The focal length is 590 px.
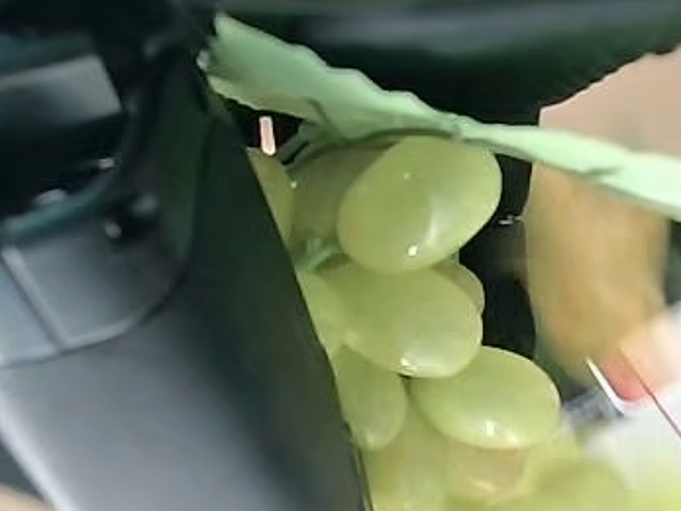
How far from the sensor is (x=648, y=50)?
0.065m

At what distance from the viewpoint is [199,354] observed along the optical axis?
0.182 feet

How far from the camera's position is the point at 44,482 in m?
0.060

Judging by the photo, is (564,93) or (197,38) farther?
(564,93)

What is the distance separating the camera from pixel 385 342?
0.094 m

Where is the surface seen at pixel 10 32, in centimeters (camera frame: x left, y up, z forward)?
(2.8, 1.9, 5.0)

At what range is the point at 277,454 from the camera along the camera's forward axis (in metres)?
0.064

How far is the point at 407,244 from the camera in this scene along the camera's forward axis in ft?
0.302

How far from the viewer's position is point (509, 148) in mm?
94

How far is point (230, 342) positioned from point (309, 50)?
1.41 inches

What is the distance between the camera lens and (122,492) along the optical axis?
0.061 metres

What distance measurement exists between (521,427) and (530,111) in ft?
0.177

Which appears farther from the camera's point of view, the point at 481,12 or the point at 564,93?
the point at 564,93

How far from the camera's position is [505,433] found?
0.338ft

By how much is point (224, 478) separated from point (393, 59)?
0.051 meters

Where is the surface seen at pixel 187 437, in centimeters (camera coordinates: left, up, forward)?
(1.6, -1.9, 5.9)

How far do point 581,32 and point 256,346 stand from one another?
0.150 feet

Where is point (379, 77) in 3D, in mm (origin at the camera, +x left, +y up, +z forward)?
(-5, 22, 75)

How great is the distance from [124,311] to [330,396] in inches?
1.21

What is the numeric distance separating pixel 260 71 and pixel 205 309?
1.31 inches
